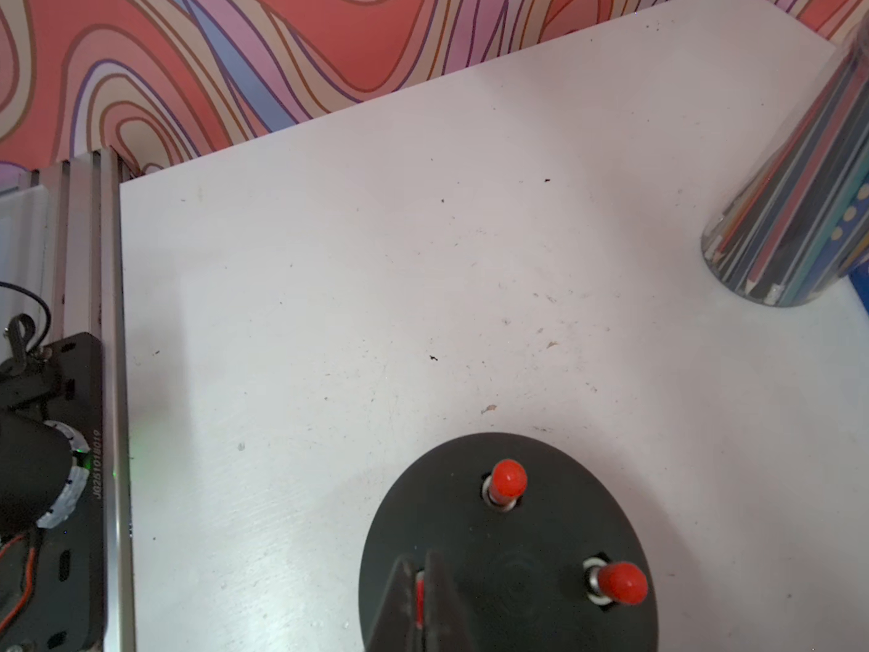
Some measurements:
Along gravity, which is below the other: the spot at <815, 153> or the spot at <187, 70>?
the spot at <187, 70>
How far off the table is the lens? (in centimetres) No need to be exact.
27 centimeters
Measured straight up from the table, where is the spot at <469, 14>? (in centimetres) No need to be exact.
2 centimeters
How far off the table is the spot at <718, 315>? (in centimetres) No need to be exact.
0 centimeters
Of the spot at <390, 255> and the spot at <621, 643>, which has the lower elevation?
the spot at <390, 255>
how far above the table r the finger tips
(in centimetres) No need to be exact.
16 centimeters
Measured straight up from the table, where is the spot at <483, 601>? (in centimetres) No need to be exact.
12 centimeters
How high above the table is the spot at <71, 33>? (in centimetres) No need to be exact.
9 centimeters
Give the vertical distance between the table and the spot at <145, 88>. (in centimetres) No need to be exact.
4 centimeters
